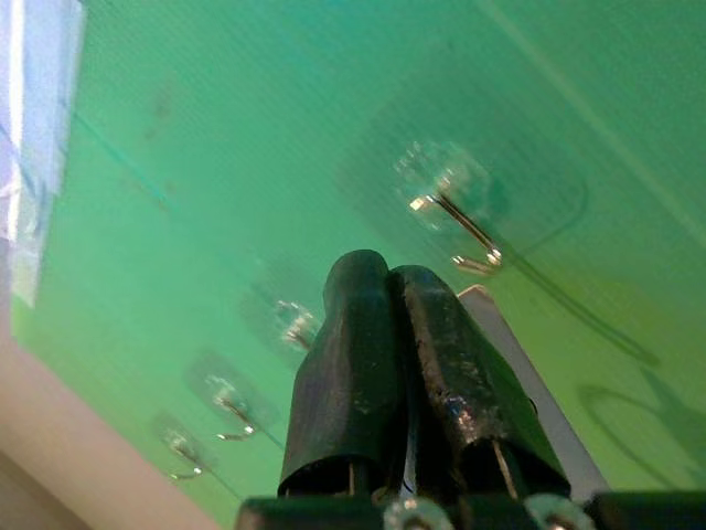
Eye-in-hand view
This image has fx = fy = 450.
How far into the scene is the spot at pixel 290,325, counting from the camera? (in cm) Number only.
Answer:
19.5
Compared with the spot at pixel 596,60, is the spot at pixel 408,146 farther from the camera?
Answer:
Yes.
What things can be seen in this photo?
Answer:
A green panel with metal hooks on clear mounts, and the dark fingers of a gripper in front of it.
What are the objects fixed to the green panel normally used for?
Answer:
They are normally used for hanging things up.
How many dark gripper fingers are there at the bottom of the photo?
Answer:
There are two dark gripper fingers.
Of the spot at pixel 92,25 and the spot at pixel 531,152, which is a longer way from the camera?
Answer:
spot at pixel 92,25
